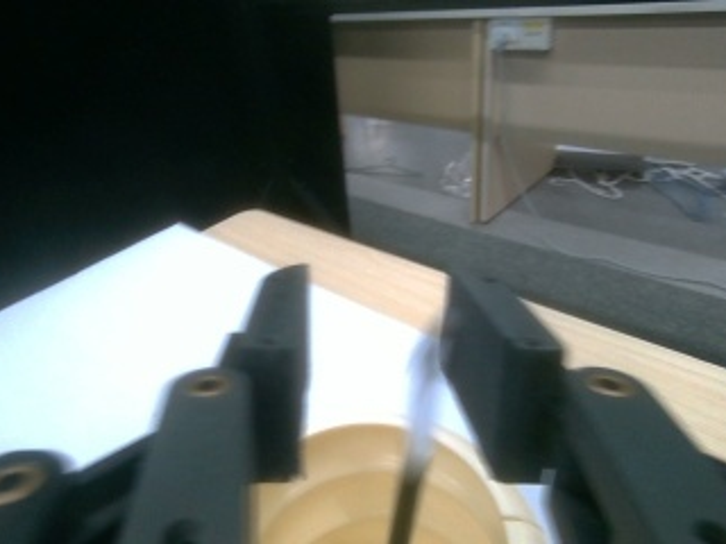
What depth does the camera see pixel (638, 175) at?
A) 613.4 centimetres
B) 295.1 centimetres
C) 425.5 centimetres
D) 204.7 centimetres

D

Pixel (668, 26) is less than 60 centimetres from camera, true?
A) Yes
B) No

B

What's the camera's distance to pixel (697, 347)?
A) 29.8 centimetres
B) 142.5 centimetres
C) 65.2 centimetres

B

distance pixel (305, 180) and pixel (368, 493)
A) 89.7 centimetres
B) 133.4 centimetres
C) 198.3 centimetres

B

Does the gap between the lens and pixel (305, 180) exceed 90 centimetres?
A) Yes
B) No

A

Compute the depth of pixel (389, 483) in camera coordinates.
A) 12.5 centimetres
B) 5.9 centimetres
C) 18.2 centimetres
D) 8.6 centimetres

C

